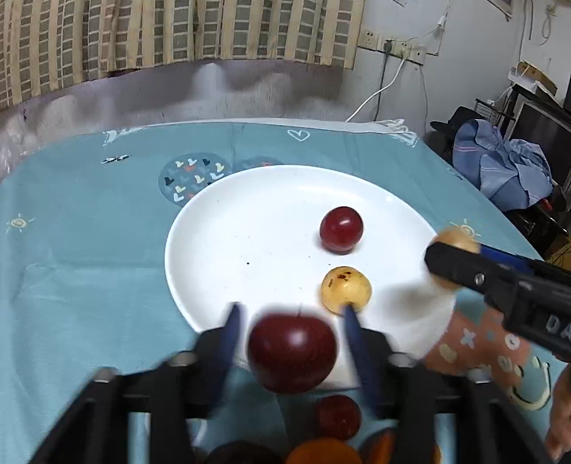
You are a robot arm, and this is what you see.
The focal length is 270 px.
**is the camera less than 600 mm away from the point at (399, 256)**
yes

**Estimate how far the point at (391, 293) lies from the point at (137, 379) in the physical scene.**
212 mm

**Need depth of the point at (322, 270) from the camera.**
240 mm

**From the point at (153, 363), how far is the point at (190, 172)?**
250 mm

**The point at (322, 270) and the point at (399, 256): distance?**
85 mm

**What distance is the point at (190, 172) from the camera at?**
337 mm

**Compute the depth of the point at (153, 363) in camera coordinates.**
157 mm

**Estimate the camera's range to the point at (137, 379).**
65 mm

